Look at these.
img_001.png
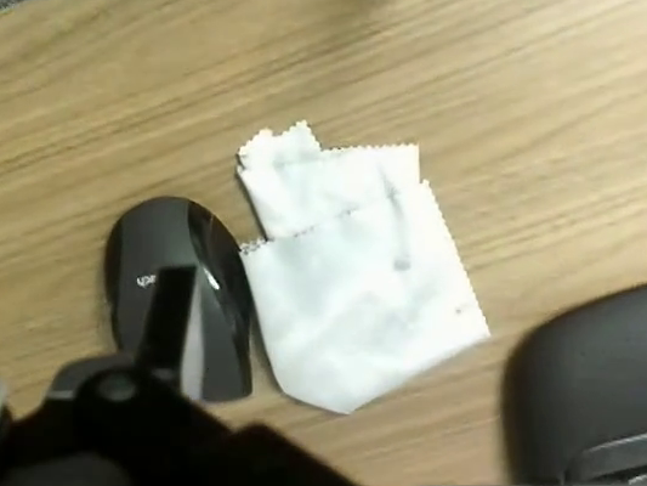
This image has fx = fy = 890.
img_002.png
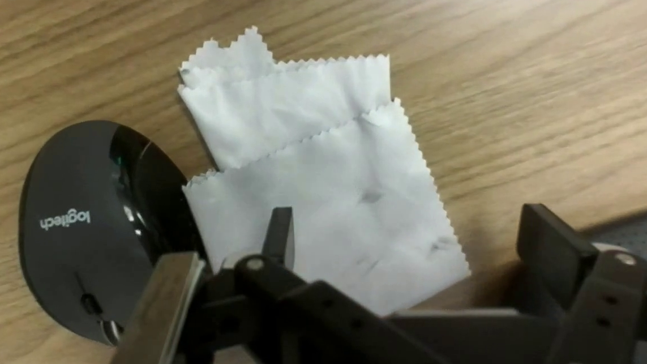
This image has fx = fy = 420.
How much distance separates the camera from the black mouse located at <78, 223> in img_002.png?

16.0 cm

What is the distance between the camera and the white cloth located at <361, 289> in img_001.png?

44.9 cm

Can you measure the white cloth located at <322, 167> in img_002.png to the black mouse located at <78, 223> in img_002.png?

10.1 cm

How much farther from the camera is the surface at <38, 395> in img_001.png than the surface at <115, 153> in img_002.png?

30.9 cm

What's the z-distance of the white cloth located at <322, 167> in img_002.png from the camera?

19.3 cm

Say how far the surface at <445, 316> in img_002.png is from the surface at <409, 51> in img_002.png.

12.5 cm

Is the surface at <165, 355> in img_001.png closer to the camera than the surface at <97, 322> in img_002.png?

Yep

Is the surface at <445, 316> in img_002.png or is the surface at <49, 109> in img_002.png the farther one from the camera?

The surface at <49, 109> in img_002.png

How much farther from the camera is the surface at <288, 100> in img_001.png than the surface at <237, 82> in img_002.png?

24.7 cm

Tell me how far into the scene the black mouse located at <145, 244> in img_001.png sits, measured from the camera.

42.1 cm

